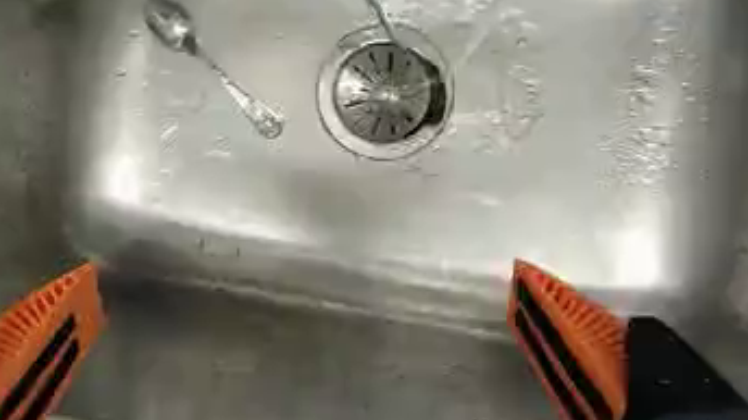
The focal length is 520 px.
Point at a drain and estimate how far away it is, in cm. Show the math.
Location: (383, 90)
Opposite edges: (318, 92), (449, 92)
Apparent size = 449 - 318 = 131 px
True size ≈ 10.8 cm
Distance = focal length * true size / apparent size = 520 * 10.8 / 131 = 42.9 cm
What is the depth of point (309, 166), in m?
0.437
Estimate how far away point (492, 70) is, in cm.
42.3
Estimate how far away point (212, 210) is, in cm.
43.7
